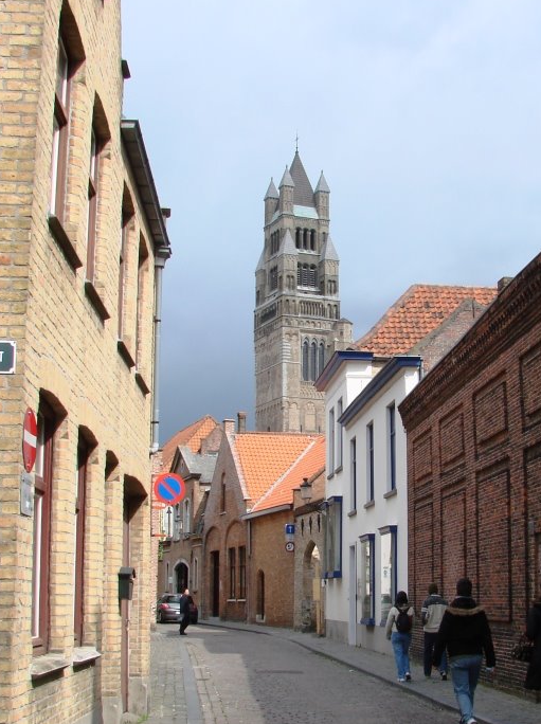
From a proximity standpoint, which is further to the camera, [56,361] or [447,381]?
[447,381]

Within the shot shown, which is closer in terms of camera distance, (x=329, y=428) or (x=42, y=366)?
(x=42, y=366)

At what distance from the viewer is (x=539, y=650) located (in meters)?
11.6

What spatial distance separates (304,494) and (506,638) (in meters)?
21.8

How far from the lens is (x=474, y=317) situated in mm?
27569

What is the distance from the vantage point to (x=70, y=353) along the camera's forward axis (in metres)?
8.55

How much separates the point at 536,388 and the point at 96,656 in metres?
8.06

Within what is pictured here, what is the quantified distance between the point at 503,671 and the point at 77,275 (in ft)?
34.3

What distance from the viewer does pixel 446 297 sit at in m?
30.0

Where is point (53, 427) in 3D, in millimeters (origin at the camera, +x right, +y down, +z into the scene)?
(-1660, 502, 8357)

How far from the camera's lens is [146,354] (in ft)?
46.9

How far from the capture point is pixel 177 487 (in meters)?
18.2

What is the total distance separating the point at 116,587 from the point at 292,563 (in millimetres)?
28467

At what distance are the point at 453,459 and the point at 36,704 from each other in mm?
13822

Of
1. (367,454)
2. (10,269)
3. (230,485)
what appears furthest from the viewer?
(230,485)

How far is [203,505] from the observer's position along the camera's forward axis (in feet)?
189

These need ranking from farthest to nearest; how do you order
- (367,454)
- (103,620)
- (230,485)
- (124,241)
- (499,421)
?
1. (230,485)
2. (367,454)
3. (499,421)
4. (124,241)
5. (103,620)

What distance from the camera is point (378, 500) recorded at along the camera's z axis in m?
27.1

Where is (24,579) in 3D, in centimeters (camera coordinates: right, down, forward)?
(-152, 135, 671)

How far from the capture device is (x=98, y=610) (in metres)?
10.2

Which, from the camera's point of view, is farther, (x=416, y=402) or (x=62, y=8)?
(x=416, y=402)

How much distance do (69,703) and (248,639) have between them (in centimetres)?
2526

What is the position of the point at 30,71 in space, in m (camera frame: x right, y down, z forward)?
(-1.55, -1.87, 7.16)
